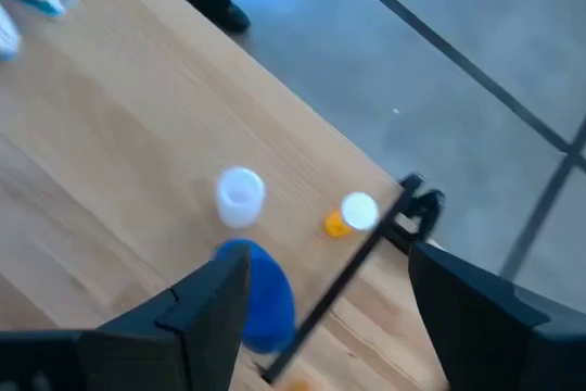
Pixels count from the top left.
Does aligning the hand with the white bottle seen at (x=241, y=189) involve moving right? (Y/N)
N.

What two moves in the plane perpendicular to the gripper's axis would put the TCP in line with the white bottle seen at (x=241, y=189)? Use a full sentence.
The gripper should go 52 mm to the left and 22 mm down.

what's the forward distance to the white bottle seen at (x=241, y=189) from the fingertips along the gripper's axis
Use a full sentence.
For the fingertips to be even with the white bottle seen at (x=241, y=189), the arm must advance 126 mm.

